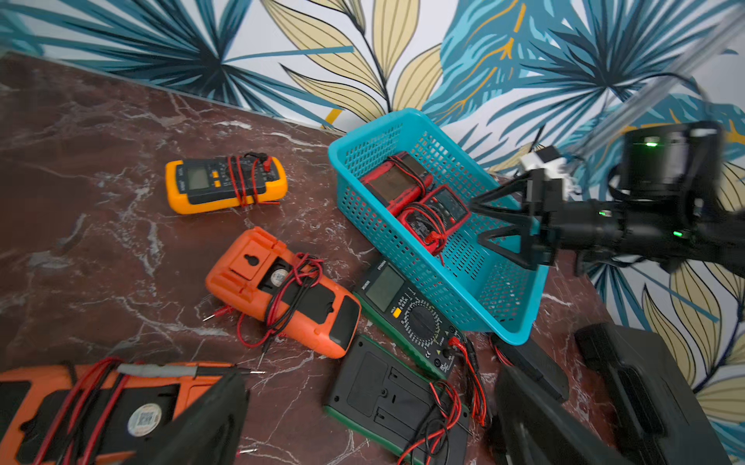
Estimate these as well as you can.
(1) In which lateral direction, left or right, does the orange meter located at <282, 289> sit relative to the gripper?
A. right B. left
Solution: B
